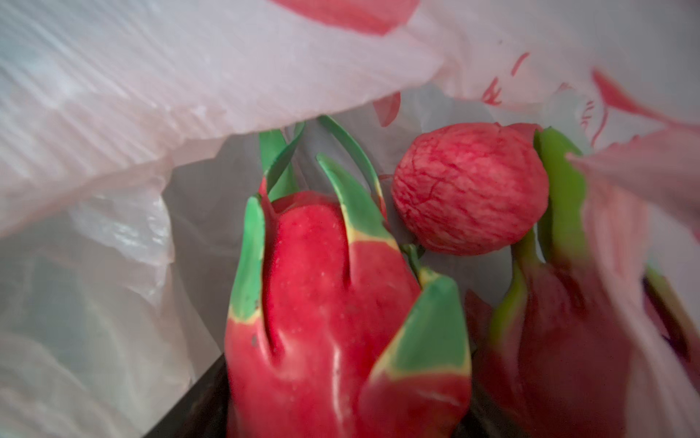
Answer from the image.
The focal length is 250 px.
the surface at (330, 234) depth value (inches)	2.8
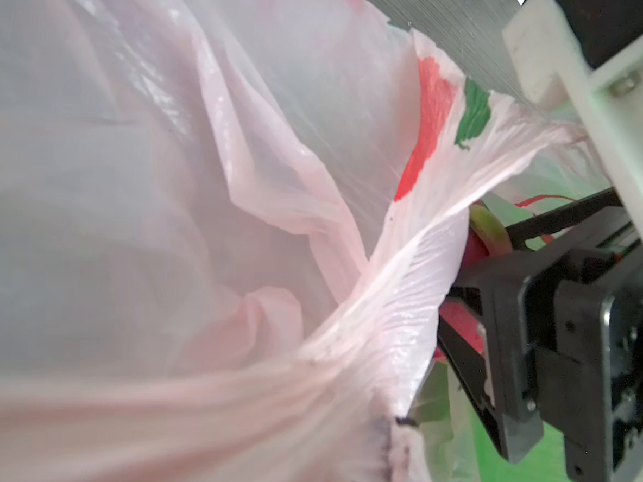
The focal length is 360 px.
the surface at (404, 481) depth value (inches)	2.9
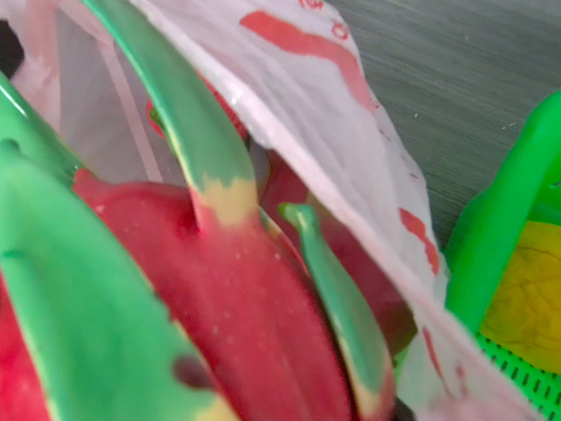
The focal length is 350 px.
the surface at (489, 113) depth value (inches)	10.6
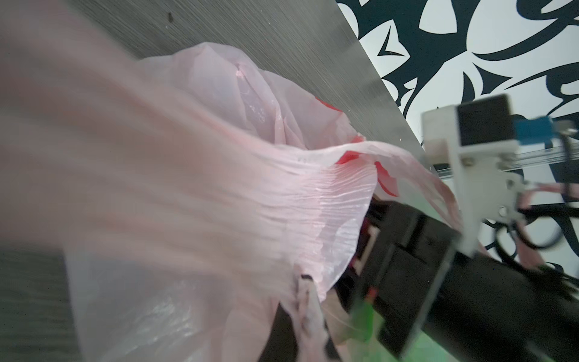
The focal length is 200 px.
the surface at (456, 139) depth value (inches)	4.6
